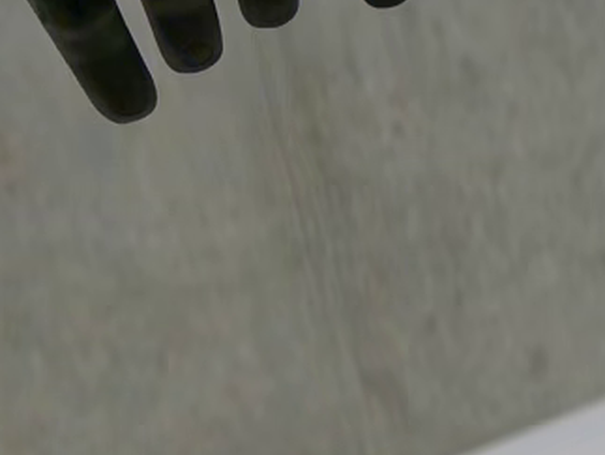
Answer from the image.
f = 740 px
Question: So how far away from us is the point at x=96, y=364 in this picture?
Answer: About 0.679 m

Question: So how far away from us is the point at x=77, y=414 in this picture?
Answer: About 0.676 m

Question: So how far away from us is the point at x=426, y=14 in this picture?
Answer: About 0.752 m

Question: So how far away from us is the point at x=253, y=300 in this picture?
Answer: About 0.711 m

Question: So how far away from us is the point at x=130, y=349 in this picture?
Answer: About 0.686 m

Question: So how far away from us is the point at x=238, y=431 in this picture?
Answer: About 0.708 m

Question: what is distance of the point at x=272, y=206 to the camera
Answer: About 0.716 m

